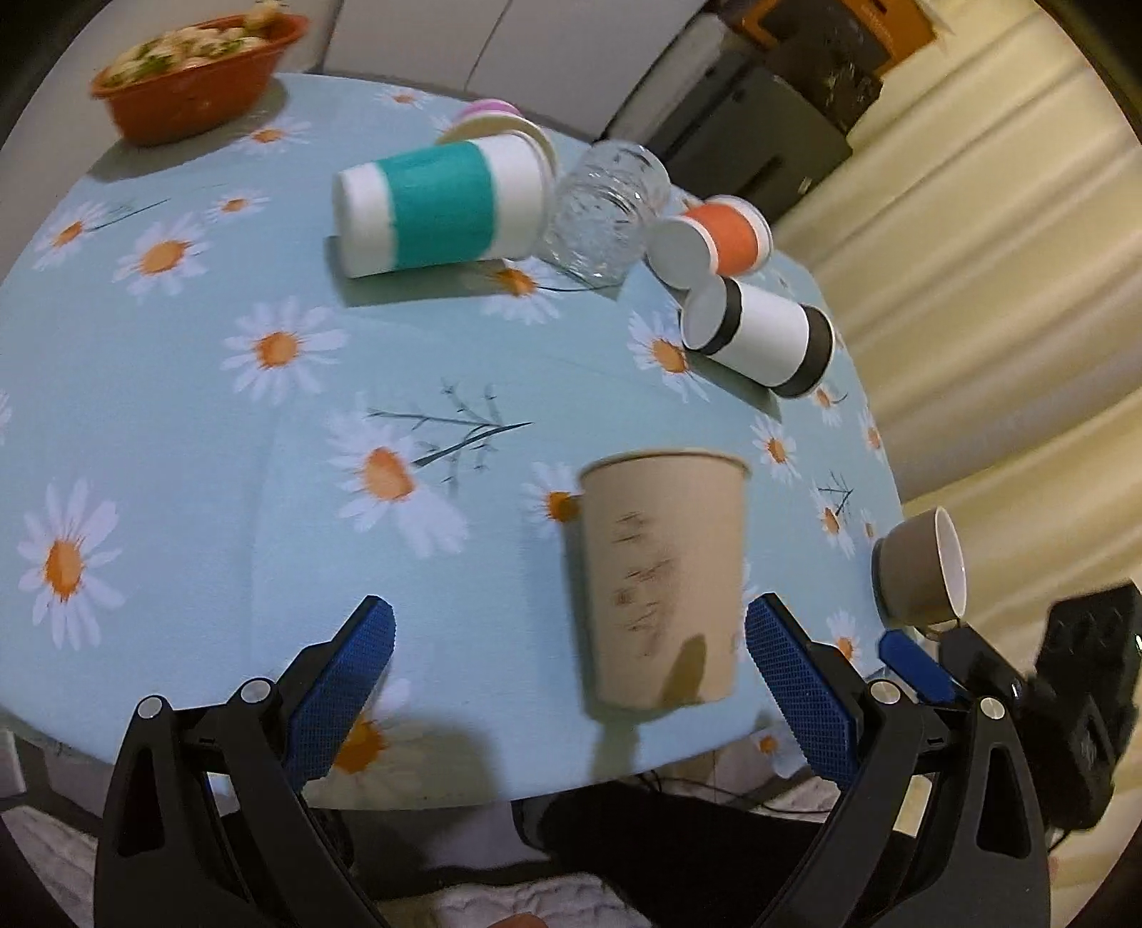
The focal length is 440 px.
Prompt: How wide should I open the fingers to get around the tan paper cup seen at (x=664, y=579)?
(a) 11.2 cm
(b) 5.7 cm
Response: (b) 5.7 cm

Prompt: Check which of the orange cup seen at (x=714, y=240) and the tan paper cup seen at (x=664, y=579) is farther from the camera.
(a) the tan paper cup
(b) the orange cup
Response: (b) the orange cup

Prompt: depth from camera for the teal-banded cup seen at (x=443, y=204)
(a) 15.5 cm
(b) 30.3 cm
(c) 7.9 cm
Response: (a) 15.5 cm

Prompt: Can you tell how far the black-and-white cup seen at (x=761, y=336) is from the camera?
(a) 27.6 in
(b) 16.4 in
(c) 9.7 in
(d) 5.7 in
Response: (c) 9.7 in

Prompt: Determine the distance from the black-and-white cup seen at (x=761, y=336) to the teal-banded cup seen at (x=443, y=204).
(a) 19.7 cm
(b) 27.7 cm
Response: (a) 19.7 cm

